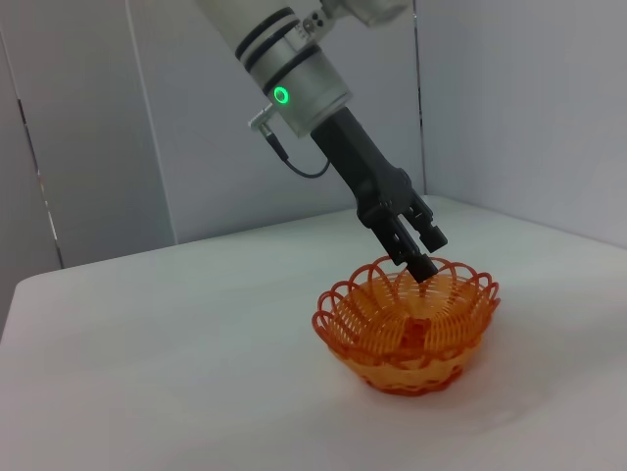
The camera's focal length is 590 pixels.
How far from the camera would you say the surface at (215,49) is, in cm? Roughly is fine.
78 centimeters.
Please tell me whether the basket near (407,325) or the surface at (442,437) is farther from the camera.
The basket near (407,325).
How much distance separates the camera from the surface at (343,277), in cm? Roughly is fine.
62 centimeters.
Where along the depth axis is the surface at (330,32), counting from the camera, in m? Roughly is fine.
0.83 meters.
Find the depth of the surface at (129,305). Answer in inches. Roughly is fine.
24 inches.
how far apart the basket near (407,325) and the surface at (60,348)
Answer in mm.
305 millimeters.
